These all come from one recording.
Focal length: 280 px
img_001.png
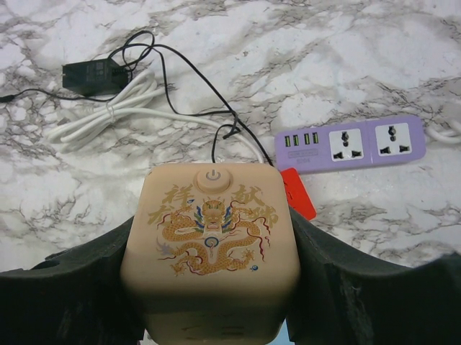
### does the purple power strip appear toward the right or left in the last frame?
Right.

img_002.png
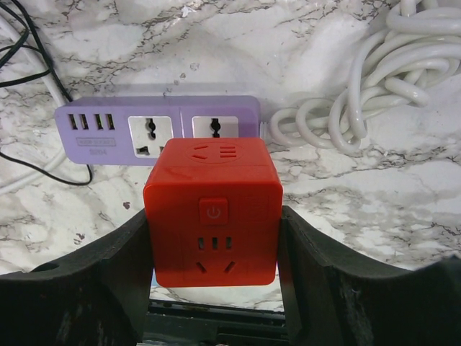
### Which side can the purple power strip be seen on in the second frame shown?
Left.

